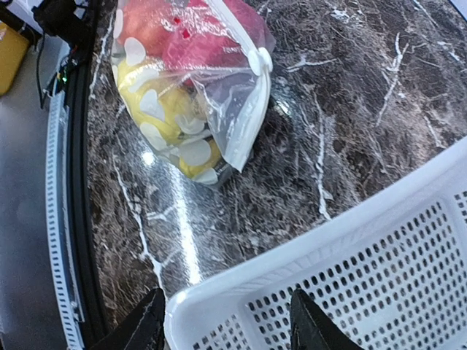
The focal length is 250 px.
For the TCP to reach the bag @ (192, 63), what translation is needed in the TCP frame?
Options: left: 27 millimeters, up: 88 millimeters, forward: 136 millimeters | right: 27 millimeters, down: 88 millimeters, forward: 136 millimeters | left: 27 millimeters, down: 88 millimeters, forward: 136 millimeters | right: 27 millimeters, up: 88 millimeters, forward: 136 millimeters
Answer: left: 27 millimeters, up: 88 millimeters, forward: 136 millimeters
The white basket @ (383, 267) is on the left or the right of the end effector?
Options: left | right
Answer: right
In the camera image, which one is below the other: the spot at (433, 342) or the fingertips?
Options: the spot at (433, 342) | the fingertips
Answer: the spot at (433, 342)
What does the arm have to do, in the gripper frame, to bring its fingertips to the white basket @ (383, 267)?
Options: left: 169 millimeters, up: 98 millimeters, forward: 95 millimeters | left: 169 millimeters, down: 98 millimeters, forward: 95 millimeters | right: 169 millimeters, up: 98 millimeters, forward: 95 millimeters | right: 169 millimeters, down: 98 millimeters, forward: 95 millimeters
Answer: right: 169 millimeters, down: 98 millimeters, forward: 95 millimeters
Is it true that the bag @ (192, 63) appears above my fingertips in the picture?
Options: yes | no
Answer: yes
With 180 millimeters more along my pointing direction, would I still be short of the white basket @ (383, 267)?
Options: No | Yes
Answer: No
